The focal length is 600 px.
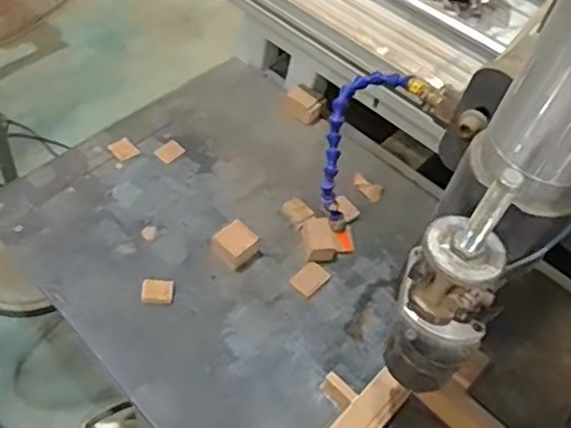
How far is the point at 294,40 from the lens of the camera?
1.021 meters

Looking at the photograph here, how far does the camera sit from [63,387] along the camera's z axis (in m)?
1.490

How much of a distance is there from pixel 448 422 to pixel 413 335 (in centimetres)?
22.3

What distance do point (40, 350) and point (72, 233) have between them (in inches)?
32.03

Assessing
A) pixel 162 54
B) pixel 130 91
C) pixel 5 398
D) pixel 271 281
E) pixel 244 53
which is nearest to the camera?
pixel 271 281

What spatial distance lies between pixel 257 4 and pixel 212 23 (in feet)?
5.607

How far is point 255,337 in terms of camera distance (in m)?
0.803

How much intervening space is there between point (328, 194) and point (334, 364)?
0.263 meters

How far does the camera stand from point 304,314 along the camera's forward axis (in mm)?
833

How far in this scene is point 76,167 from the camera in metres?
0.940

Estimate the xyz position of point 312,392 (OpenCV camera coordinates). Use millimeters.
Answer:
(30, 217, 770)

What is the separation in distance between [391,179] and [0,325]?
1139 millimetres

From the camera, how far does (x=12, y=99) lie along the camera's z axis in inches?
82.16

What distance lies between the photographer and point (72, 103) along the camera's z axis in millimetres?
2010

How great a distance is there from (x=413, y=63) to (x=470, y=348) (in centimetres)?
41.6

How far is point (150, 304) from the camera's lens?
2.626ft

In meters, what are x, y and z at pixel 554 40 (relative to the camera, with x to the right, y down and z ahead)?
(0.164, -0.108, 0.384)

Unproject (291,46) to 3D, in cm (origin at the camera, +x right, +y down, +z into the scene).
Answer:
(1.0, -29.3, 103.4)

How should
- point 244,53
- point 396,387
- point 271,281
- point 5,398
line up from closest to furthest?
1. point 396,387
2. point 271,281
3. point 244,53
4. point 5,398

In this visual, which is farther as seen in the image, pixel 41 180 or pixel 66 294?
pixel 41 180

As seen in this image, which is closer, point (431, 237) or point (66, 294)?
point (431, 237)

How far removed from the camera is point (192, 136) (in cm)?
103.8

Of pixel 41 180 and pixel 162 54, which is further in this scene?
pixel 162 54
